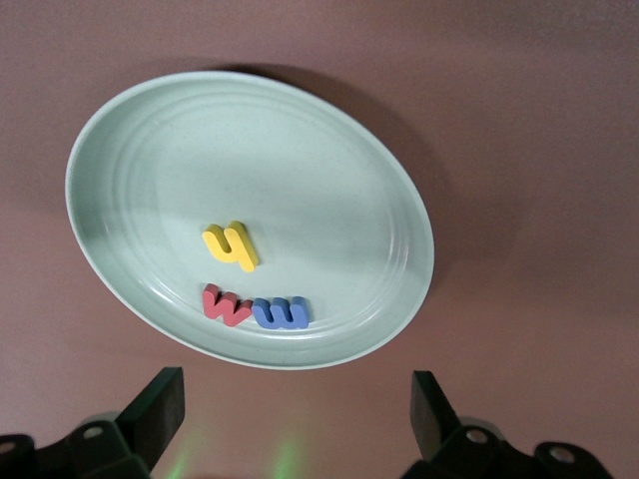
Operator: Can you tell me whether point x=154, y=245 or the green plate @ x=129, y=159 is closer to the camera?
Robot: The green plate @ x=129, y=159, by the look of it.
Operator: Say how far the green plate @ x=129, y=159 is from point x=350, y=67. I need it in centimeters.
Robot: Around 12.5 cm.
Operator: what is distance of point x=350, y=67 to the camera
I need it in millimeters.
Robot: 170 mm, roughly.
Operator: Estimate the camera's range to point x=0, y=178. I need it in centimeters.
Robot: About 23.4 cm.
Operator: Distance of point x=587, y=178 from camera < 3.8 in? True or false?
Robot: False.
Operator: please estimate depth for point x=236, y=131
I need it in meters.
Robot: I'd estimate 0.190 m.
